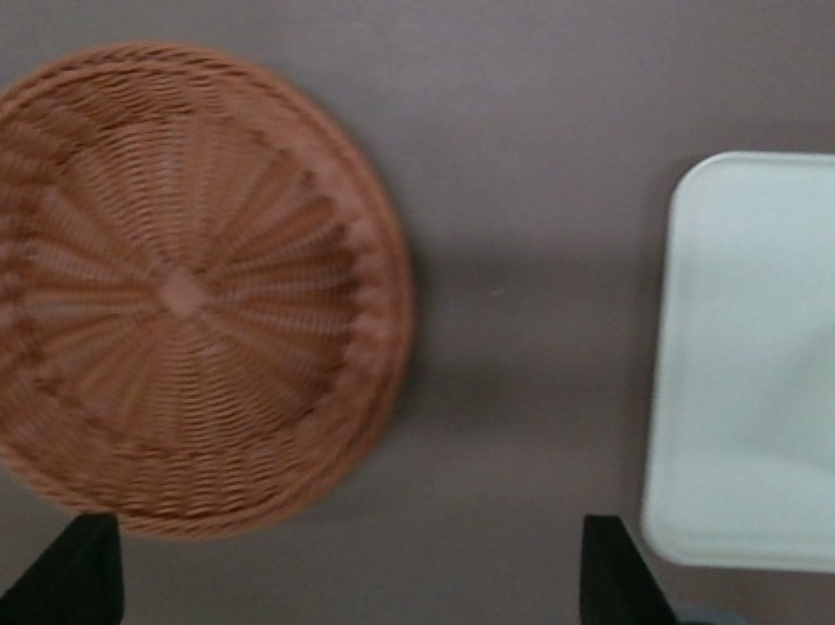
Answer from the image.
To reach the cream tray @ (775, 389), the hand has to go right.
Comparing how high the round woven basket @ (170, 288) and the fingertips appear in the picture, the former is higher.
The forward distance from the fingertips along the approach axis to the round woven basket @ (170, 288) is 33 centimetres.
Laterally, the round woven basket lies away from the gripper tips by 14 centimetres to the left.
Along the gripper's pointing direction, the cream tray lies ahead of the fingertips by 32 centimetres.
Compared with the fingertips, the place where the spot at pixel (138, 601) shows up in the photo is lower.
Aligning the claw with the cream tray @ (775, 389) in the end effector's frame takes 24 centimetres to the right and 7 centimetres down.
